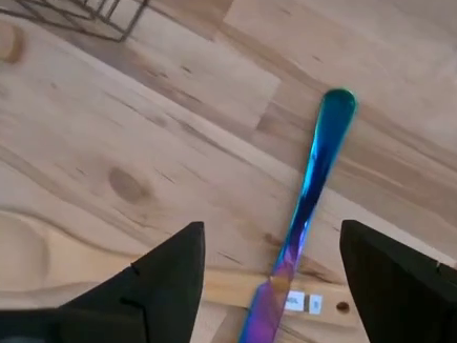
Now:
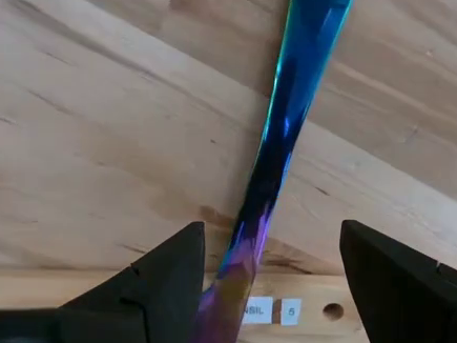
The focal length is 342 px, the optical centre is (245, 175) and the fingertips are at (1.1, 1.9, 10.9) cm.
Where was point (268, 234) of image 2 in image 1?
[302, 252]
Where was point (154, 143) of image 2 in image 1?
[243, 196]
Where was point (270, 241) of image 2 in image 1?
[305, 258]
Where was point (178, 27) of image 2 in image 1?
[260, 138]
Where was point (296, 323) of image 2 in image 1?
[319, 313]
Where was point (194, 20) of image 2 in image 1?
[268, 135]
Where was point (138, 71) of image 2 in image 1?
[237, 158]
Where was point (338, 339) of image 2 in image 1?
[348, 330]
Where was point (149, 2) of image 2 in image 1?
[247, 126]
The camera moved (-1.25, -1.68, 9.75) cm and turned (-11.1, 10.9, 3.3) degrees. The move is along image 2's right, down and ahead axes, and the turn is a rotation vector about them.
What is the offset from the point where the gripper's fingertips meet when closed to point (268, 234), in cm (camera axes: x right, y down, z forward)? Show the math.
Same point in image 1: (302, 252)
Lens distortion: small
Corrected for the turn = (302, 252) rotated by (11.1, -10.9, -3.3) degrees = (238, 182)
Shift in y = 182 − 234 = -52 px
Pixels from centre = 182 − 175 = 7 px
Depth = (focal length × move down − pixels from centre × move ahead) ÷ shift = (342 × (-1.68) − 7 × 9.75) ÷ (-52) = (-574.56 − 68.25) ÷ (-52) = -642.81 ÷ (-52) = 12.4 cm
Right of the camera = (x − centre x) × depth ÷ focal length = (268 − 245) × 12.4 ÷ 342 = 0.8 cm
Down from the camera = (y − centre y) × depth ÷ focal length = (234 − 175) × 12.4 ÷ 342 = 2.1 cm
From the fingertips = (right, down, depth) − fingertips = (0.8, 2.1, 12.4) − (1.1, 1.9, 10.9) = (-0.3, 0.2, 1.5) cm
Would closing now pinch that exact spot? maybe
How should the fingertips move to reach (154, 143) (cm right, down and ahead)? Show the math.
Same point in image 1: (243, 196)
Lens distortion: small
Corrected for the turn = (243, 196) rotated by (11.1, -10.9, -3.3) degrees = (176, 131)
Shift in x = 176 − 154 = 22 px
Pixels from centre = 176 − 245 = -69 px
Depth = (focal length × move right − pixels from centre × move ahead) ÷ shift = (342 × (-1.25) − (-69) × 9.75) ÷ 22 = (-427.5 − (-672.75)) ÷ 22 = 245.25 ÷ 22 = 11.1 cm
Right of the camera = (x − centre x) × depth ÷ focal length = (154 − 245) × 11.1 ÷ 342 = -3.0 cm
Down from the camera = (y − centre y) × depth ÷ focal length = (143 − 175) × 11.1 ÷ 342 = -1.0 cm
From the fingertips = (right, down, depth) − fingertips = (-3.0, -1.0, 11.1) − (1.1, 1.9, 10.9) = (-4.1, -2.9, 0.2) cm
Would closing now pinch that exact spot? no
